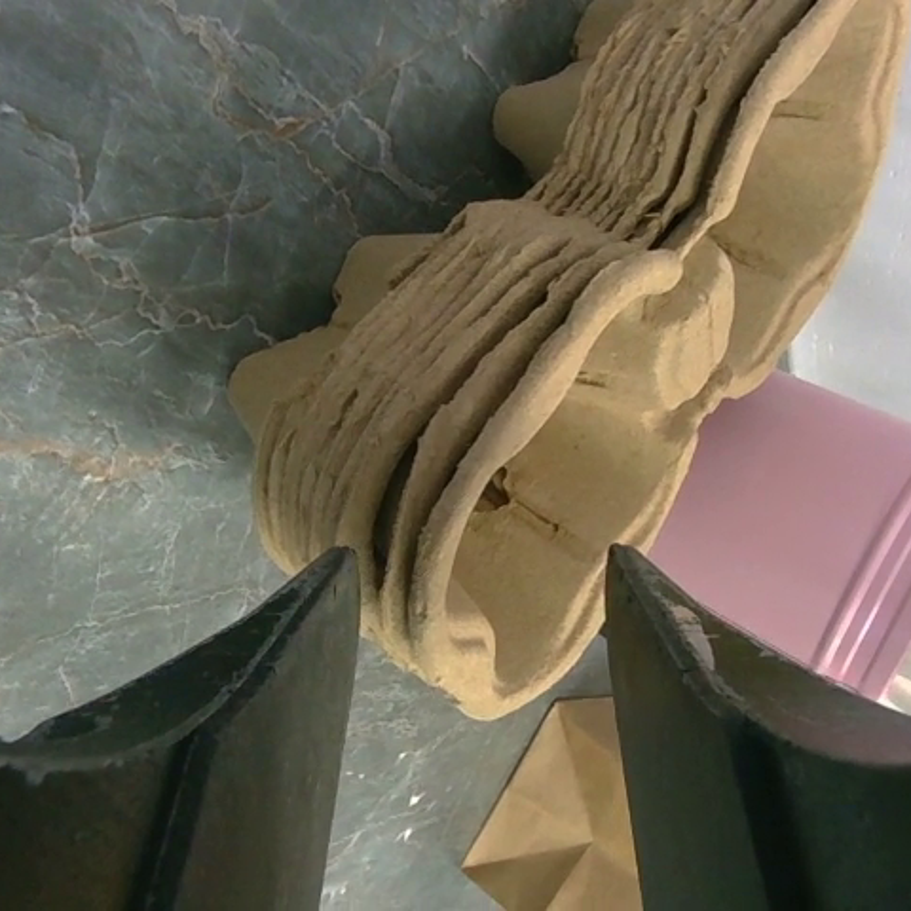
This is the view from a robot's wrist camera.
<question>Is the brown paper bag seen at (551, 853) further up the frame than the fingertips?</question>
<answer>no</answer>
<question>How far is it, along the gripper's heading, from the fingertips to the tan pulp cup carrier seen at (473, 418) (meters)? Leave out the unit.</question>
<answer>0.022</answer>
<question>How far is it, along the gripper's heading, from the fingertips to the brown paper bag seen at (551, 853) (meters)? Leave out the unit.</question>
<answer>0.047</answer>
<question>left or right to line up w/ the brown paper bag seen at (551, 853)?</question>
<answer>right</answer>
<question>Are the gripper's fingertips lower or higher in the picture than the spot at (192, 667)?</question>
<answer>higher</answer>
